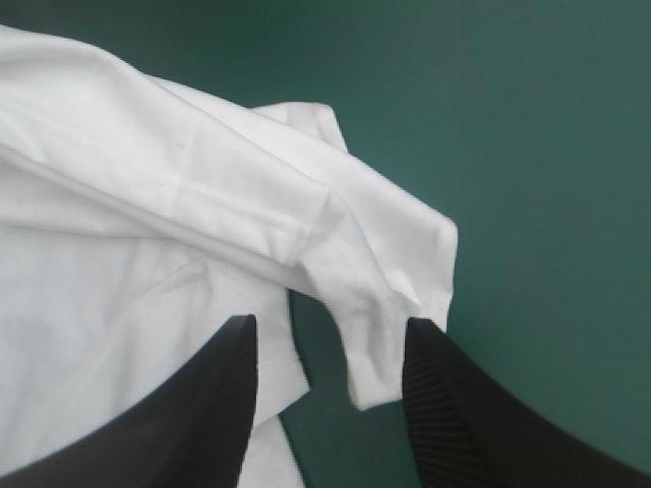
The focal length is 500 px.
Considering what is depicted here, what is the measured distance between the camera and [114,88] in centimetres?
23.4

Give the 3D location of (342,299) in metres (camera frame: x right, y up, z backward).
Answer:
(0.007, -0.034, -0.212)

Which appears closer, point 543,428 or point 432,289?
point 543,428

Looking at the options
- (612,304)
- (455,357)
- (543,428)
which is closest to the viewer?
(543,428)

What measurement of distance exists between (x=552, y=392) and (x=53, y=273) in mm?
253

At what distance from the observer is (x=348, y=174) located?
237mm

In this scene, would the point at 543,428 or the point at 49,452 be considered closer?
the point at 543,428

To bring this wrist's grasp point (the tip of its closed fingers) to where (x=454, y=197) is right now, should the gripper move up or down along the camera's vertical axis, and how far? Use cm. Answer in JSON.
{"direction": "up", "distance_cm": 4.3}

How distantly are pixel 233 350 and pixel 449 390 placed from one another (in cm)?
4.1

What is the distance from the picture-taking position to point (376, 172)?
0.25 meters

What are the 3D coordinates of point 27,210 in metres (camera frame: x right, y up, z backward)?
(-0.152, 0.005, -0.260)

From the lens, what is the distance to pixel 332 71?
0.835 ft

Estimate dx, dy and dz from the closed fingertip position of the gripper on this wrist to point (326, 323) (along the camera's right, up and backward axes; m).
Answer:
(-0.001, -0.019, -0.125)

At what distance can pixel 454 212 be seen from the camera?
0.790 feet

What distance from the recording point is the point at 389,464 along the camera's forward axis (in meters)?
0.24

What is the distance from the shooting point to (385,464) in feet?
0.78

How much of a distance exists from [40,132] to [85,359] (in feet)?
0.38

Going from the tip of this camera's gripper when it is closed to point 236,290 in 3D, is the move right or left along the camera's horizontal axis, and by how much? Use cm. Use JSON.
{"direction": "left", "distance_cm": 4.5}

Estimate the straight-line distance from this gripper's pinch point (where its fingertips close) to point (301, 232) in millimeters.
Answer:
110

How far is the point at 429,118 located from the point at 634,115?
9.1 centimetres

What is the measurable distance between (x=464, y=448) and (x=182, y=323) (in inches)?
7.95

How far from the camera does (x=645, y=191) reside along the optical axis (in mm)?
228

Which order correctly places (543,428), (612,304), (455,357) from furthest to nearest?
(612,304) > (455,357) > (543,428)

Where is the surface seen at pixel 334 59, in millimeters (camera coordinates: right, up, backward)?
(5, 81, -255)

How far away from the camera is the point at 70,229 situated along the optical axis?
262mm

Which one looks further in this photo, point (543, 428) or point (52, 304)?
point (52, 304)

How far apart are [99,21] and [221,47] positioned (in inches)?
2.83
